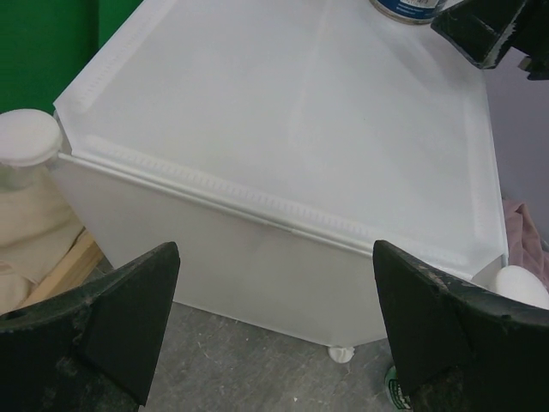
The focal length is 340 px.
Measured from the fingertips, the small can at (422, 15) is 31.7 centimetres away.
